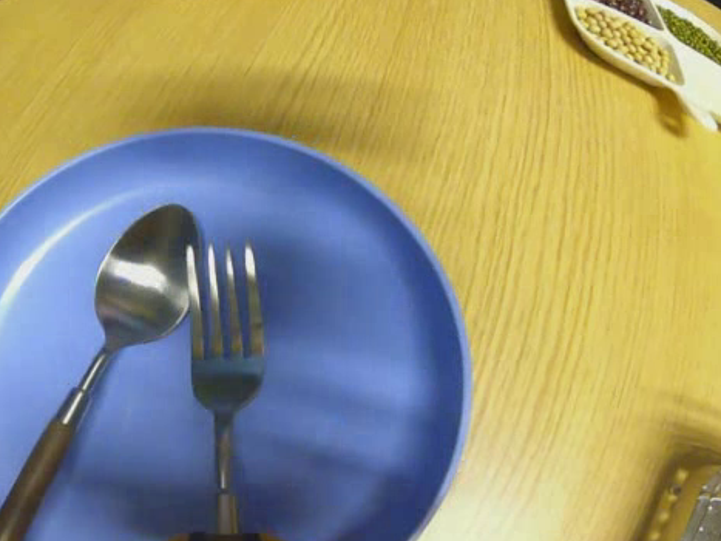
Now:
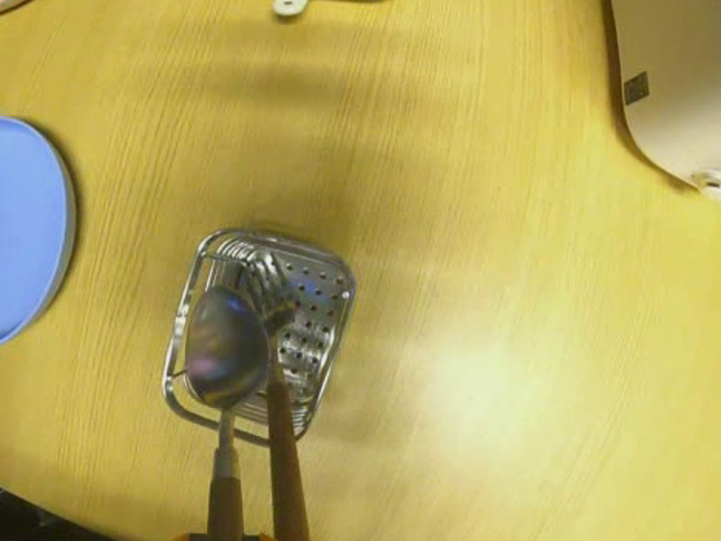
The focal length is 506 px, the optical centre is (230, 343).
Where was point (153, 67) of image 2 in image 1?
[532, 135]
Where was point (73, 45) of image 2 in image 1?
[369, 58]
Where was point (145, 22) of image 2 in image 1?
[495, 63]
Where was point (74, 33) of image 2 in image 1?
[367, 41]
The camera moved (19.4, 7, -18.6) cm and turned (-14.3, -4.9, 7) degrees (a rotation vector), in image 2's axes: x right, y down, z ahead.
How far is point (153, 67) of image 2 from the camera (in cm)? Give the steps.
Same point in image 1: (532, 135)
Lens distortion: too large to triangulate
Estimated depth: about 32.4 cm
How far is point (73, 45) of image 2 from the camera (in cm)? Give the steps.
Same point in image 1: (369, 58)
Lens distortion: too large to triangulate
Estimated depth: about 34.1 cm
